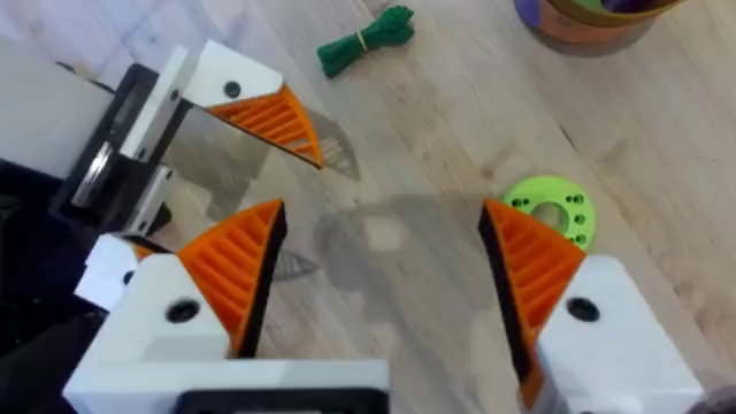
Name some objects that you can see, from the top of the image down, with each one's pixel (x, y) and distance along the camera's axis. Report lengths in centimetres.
1. green string bundle: [392, 28], 40.1 cm
2. lime green plastic ring: [577, 223], 41.1 cm

